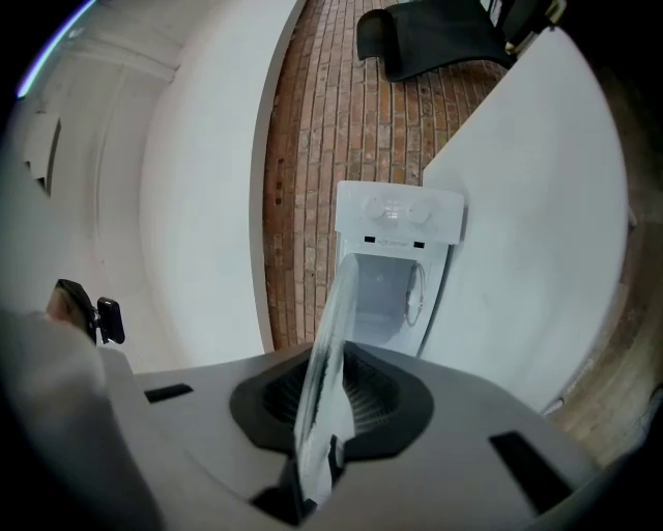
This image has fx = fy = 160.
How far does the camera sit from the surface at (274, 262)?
~79.5 centimetres

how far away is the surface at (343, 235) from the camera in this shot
~31.6 centimetres

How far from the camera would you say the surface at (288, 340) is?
~91.2 centimetres

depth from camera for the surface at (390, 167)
~56.7 centimetres

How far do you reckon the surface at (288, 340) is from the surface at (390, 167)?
~107.5 centimetres

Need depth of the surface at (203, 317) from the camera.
~87.7 centimetres

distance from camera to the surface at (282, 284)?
~81.6 centimetres

